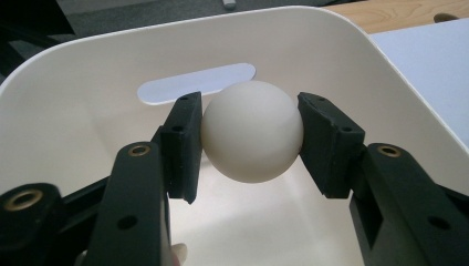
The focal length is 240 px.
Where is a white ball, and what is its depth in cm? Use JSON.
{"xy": [251, 130], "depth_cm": 9.4}
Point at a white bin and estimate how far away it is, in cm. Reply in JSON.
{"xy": [73, 113], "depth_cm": 14.3}
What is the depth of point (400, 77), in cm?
11.3
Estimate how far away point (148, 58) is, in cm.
13.8
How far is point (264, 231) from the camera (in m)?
0.21
